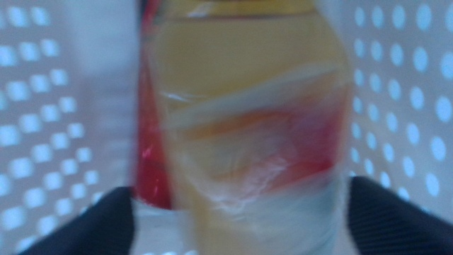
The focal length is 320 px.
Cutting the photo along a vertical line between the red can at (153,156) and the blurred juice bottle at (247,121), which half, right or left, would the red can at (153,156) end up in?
Left.
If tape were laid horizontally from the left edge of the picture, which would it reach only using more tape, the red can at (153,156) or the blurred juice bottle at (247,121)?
The blurred juice bottle.
